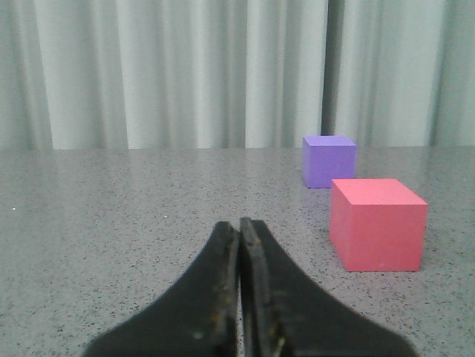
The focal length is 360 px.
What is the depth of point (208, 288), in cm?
7.7
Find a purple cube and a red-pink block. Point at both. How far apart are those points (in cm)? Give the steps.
Purple cube: pixel (329, 155), depth ≈ 48.2 cm
Red-pink block: pixel (378, 217), depth ≈ 29.2 cm
Gap in the image plane ≈ 5.3 cm
Depth gap = 48.2 − 29.2 = 19.0 cm
Distance = √(gap in the image plane² + depth gap²) = √(5.3² + 19.0²) = 19.7 cm
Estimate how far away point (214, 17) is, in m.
0.669
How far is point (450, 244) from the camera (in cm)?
34.8
